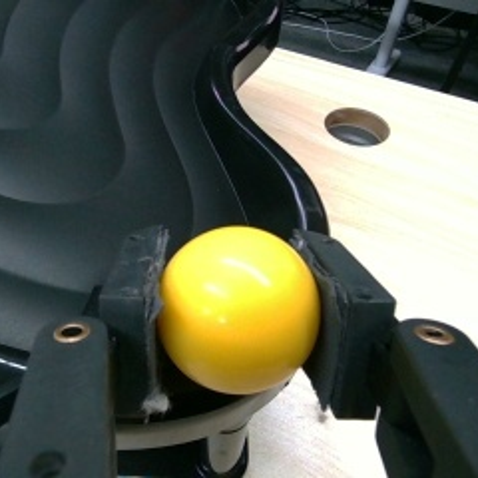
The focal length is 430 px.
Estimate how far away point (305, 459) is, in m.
0.19
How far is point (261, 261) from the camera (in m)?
0.08
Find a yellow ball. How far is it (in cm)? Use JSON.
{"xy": [239, 317], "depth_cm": 7.6}
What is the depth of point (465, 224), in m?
0.27
